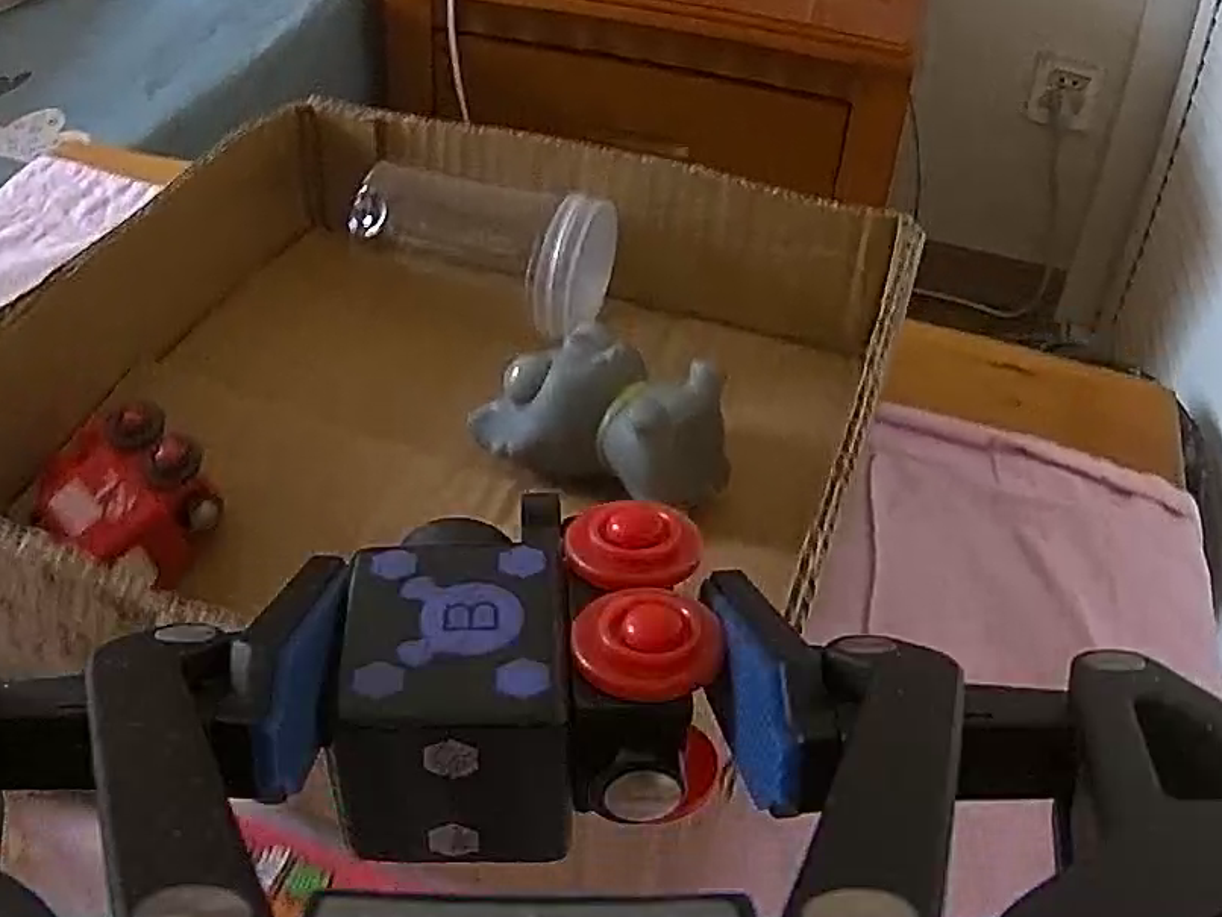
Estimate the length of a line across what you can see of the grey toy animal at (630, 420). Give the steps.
Actual size ≈ 7.0 cm
Endpoints: (504, 377), (725, 453)
Size in pixels = sqrt((725 - 504)^2 + (453 - 377)^2) = 234 px
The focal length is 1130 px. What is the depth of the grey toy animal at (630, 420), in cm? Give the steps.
Depth = focal length * actual size / size in pixels = 1130 * 7.0 / 234 = 33.8 cm
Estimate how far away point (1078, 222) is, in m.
1.30
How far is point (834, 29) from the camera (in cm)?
87.8
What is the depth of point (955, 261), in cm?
138.9
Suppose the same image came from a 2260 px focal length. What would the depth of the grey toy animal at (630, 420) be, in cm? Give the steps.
Depth = focal length * actual size / size in pixels = 2260 * 7.0 / 234 = 67.6 cm
